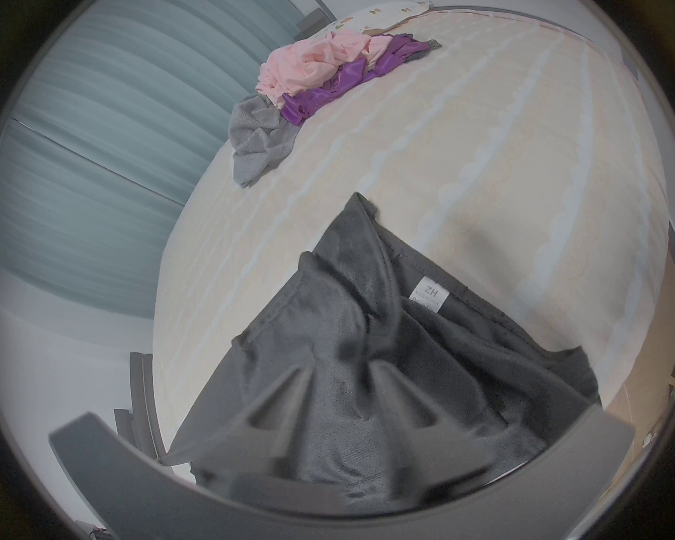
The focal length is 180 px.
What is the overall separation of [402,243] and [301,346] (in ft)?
0.394

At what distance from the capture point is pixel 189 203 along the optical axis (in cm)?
79.7

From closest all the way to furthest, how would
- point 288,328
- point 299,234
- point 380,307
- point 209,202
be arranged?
point 380,307 → point 288,328 → point 299,234 → point 209,202

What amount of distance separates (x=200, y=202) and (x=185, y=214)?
0.358 m

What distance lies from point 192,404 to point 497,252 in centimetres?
50.0

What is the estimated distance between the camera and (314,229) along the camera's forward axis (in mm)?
181

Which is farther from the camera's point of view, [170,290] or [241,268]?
[170,290]

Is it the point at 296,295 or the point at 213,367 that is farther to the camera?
the point at 213,367

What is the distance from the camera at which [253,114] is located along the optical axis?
245mm

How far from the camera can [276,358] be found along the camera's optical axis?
163 mm

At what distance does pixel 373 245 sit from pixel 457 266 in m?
0.060

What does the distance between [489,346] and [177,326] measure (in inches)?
23.67

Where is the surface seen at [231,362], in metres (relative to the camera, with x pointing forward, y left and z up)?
(0.193, 0.132, -0.115)

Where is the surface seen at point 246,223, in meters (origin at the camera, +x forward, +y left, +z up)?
(0.272, 0.147, 0.076)

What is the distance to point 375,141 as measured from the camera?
172mm

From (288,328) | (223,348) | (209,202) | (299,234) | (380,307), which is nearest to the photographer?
(380,307)

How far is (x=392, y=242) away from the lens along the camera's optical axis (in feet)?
0.432

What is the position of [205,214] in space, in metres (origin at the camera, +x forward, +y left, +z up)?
(0.465, 0.400, 0.169)

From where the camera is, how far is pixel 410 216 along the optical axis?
13.0 centimetres

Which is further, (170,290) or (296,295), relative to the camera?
(170,290)

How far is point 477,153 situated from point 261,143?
31.7 centimetres

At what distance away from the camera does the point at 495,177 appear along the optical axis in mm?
99

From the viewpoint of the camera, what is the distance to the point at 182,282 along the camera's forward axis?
1.390 ft
